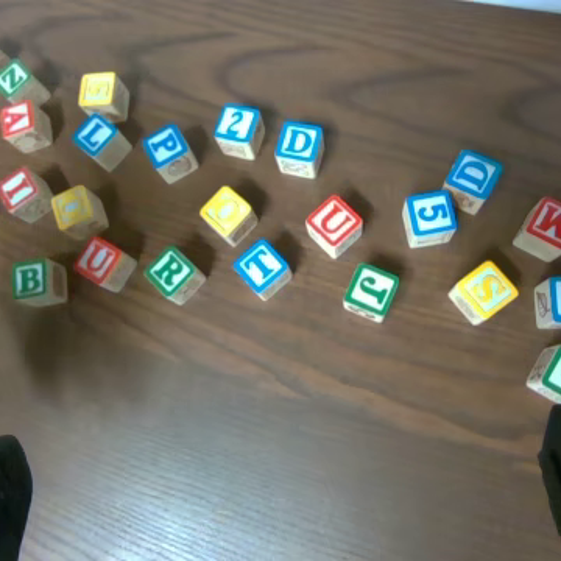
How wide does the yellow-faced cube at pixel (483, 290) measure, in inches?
1.4
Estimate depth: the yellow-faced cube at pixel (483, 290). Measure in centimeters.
33.3
